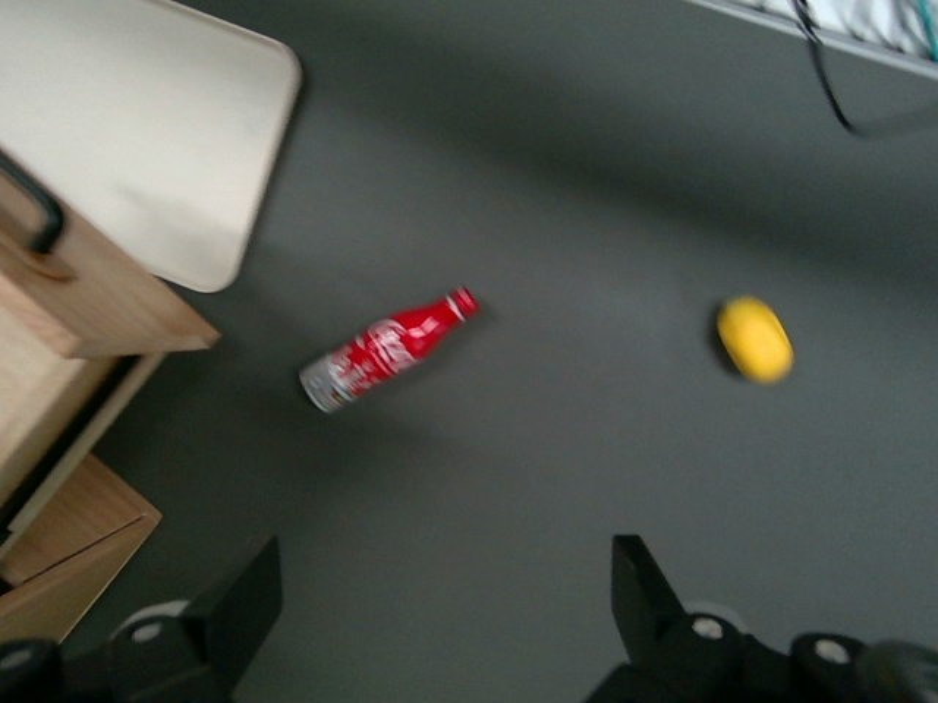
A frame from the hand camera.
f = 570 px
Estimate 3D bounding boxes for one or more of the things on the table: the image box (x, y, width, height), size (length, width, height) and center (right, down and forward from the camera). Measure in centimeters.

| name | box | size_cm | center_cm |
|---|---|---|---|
| yellow lemon | [717, 296, 77, 88] | [8.8, 5.3, 4.1] | [28.0, -1.1, 55.6] |
| red bottle | [299, 287, 180, 126] | [19.0, 5.3, 4.8] | [-7.8, -0.5, 57.9] |

